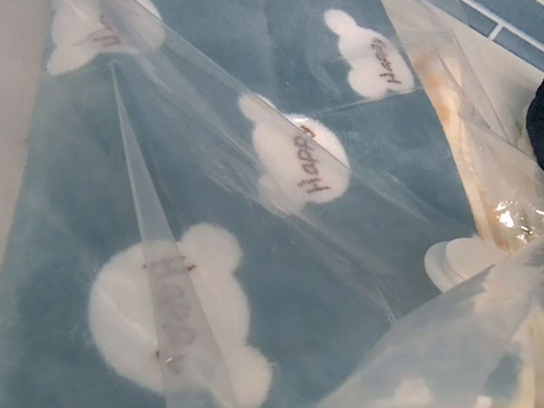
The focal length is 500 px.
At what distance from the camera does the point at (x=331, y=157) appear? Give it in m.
about 0.254 m
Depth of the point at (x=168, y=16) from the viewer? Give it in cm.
about 27.0 cm
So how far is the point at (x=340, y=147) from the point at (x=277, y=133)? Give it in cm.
about 3.4 cm
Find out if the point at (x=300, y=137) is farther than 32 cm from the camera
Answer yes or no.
no
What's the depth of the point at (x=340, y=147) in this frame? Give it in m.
about 0.259 m
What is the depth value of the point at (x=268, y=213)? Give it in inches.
about 9.0 in
